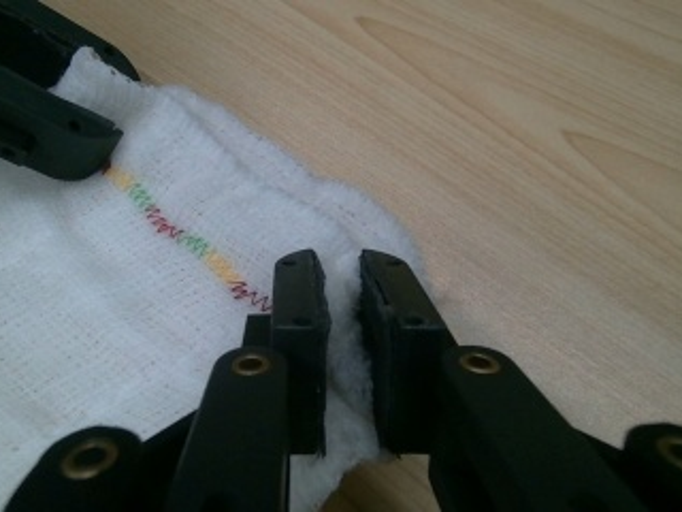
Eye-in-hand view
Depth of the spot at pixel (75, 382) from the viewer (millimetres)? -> Around 85 mm.
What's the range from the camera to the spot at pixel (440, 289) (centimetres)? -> Roughly 11.9 cm from the viewpoint.
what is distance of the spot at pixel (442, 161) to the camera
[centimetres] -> It's about 13.5 cm away.
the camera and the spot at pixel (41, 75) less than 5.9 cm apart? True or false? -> False
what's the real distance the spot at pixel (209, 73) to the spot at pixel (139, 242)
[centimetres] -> Roughly 7.6 cm in a straight line.
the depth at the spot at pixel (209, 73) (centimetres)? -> It's about 15.0 cm away.
